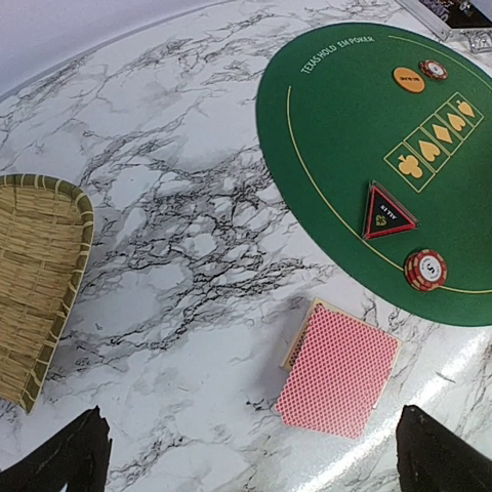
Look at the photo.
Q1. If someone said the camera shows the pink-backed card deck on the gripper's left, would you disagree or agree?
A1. Disagree

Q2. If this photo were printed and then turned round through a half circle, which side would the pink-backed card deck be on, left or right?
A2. Left

